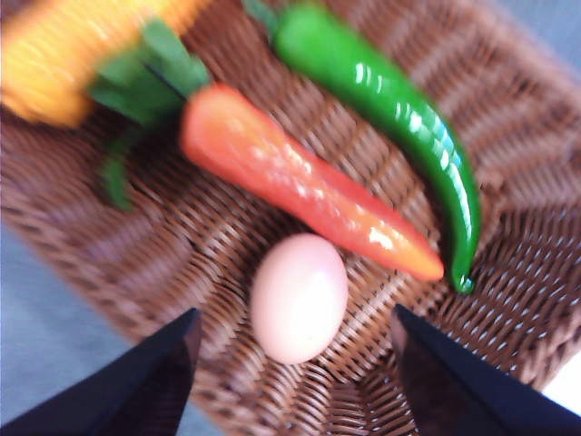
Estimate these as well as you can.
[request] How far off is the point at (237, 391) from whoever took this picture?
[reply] 17.0 centimetres.
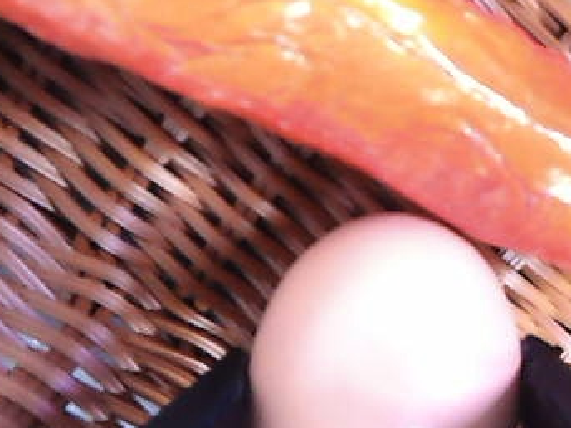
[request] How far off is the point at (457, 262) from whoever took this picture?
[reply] 10.2 centimetres.
